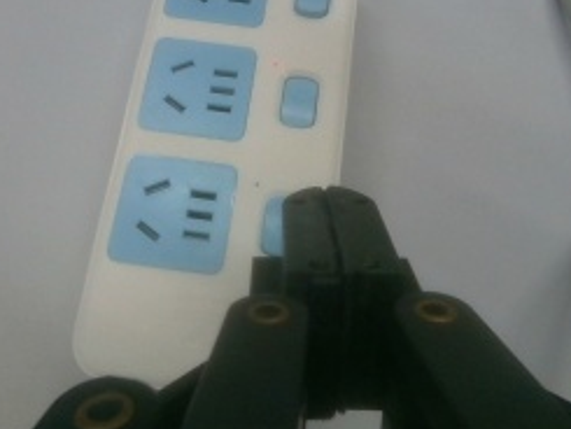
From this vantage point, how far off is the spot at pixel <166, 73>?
The spot at pixel <166, 73> sits about 16.4 cm away.

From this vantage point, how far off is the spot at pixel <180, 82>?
The spot at pixel <180, 82> sits about 16.3 cm away.

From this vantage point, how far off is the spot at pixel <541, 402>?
The spot at pixel <541, 402> sits about 5.5 cm away.

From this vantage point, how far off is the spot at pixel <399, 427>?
The spot at pixel <399, 427> sits about 7.3 cm away.

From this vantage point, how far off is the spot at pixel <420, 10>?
The spot at pixel <420, 10> sits about 20.9 cm away.

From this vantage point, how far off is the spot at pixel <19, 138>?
The spot at pixel <19, 138> sits about 18.7 cm away.

